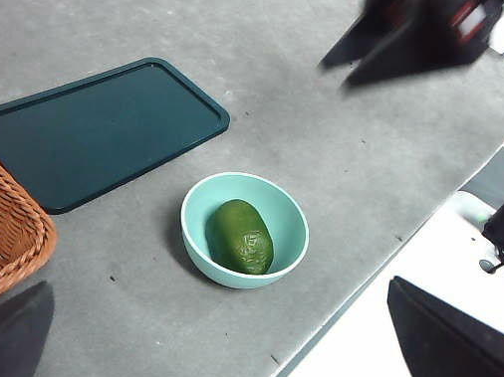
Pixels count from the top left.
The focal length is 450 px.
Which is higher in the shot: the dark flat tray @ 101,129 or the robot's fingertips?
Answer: the dark flat tray @ 101,129
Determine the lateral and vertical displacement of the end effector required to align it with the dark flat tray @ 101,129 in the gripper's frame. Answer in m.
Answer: 0.143 meters left, 0.056 meters down
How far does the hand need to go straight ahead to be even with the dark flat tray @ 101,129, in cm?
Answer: ~41.0 centimeters
